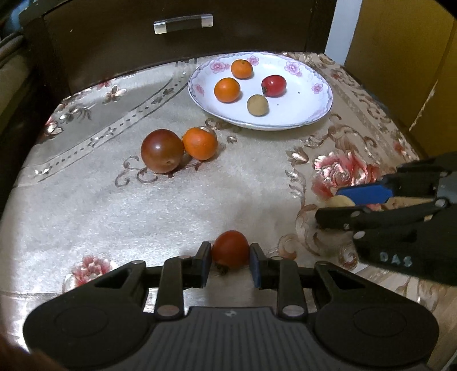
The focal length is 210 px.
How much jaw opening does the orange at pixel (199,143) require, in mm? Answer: 35 millimetres
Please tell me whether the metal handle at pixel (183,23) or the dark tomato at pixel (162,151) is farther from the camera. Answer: the metal handle
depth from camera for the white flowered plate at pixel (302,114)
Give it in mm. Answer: 237 millimetres
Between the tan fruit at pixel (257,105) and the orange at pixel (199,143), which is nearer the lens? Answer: the orange
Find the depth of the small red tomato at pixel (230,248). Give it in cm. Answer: 14.2 centimetres
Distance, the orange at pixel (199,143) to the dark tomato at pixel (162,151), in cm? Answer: 3.5 centimetres
